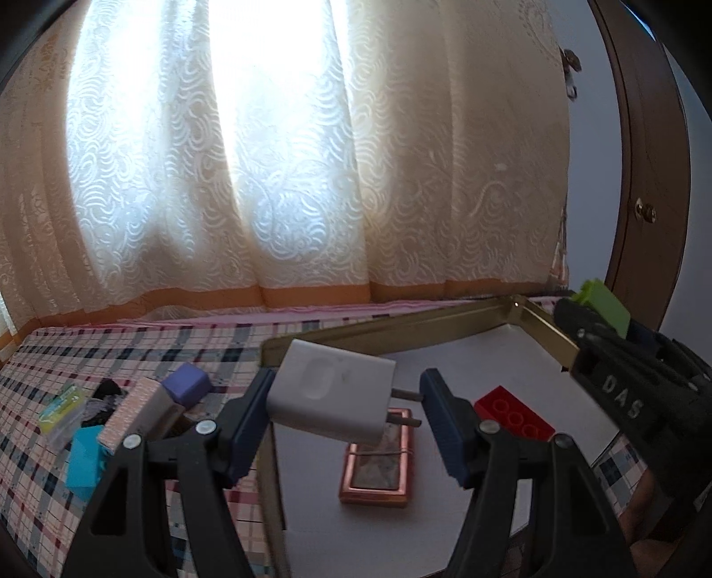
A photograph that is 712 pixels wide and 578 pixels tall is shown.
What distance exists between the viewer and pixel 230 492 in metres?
0.142

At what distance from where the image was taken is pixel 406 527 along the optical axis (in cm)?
11.9

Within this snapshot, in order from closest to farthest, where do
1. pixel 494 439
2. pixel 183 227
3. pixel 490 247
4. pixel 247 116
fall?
pixel 494 439 → pixel 247 116 → pixel 183 227 → pixel 490 247

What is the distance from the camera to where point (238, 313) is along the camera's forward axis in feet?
1.127

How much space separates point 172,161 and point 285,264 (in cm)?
19.7

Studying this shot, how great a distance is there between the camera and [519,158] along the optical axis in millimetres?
264

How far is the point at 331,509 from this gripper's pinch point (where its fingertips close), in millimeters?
93

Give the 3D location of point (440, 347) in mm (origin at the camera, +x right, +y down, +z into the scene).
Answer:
(96, 46, 269)

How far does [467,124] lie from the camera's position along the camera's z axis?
0.803 ft

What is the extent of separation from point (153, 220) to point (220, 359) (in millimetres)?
230

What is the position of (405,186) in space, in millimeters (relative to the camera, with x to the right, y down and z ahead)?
(67, -137, 290)

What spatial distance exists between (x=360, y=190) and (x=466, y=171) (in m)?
0.133

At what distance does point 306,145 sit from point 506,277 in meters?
0.335

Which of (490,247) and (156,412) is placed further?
(490,247)

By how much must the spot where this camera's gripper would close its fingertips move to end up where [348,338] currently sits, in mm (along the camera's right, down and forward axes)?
(0, -4, 112)

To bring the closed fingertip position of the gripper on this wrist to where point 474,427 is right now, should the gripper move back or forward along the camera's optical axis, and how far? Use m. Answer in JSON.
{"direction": "back", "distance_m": 0.056}

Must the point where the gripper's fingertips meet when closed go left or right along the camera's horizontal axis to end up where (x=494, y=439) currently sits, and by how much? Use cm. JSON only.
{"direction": "right", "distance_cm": 4.5}

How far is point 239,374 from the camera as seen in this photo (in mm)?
253

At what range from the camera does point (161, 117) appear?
0.683 ft

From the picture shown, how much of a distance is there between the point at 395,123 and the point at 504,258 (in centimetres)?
24.1

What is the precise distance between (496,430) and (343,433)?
0.179 ft

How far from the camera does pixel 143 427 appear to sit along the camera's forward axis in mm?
150

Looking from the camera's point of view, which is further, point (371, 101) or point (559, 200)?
point (559, 200)

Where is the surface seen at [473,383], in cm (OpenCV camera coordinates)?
(11.5, 7.2, 22.2)

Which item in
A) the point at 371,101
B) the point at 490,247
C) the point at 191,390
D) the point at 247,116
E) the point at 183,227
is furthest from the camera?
the point at 490,247

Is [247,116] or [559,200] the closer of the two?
[247,116]

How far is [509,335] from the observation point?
271 millimetres
